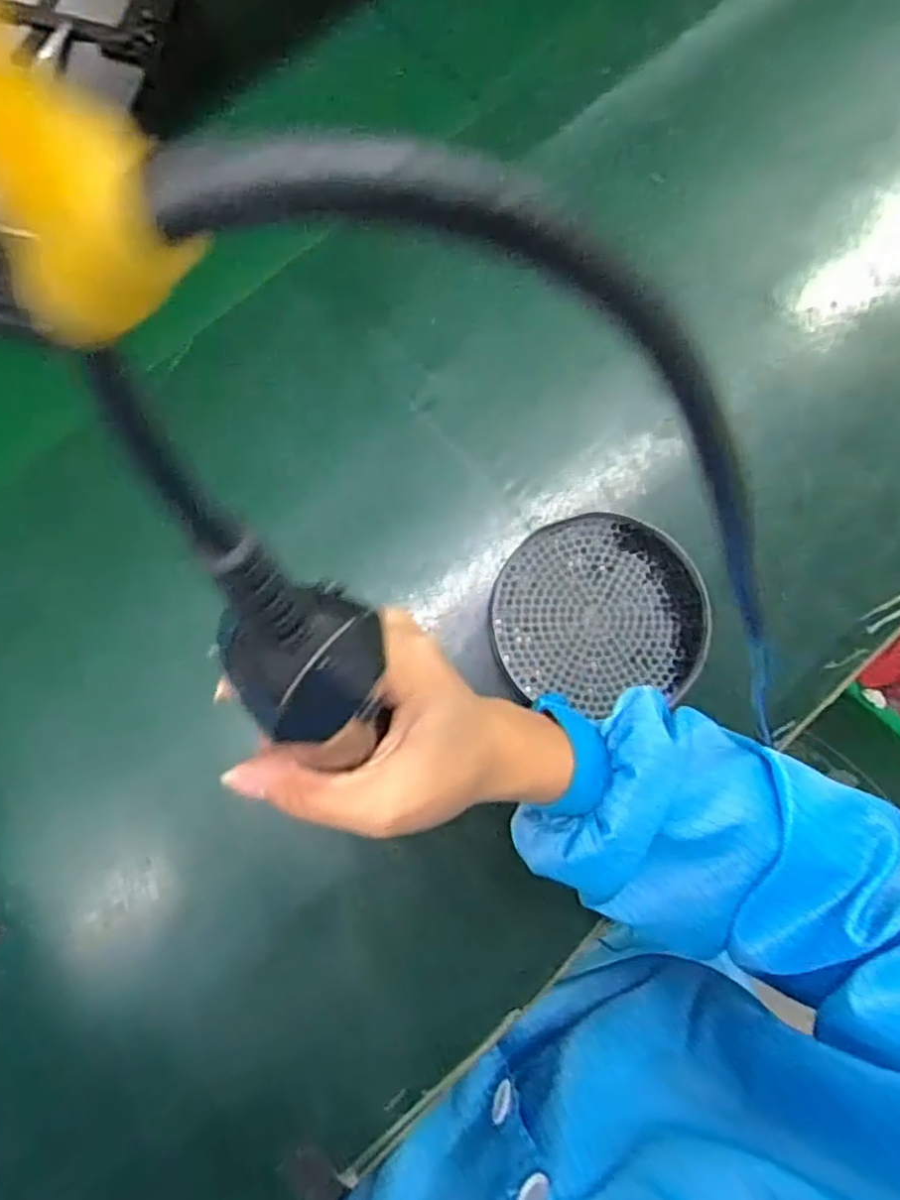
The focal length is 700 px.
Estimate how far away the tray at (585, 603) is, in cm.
37.9
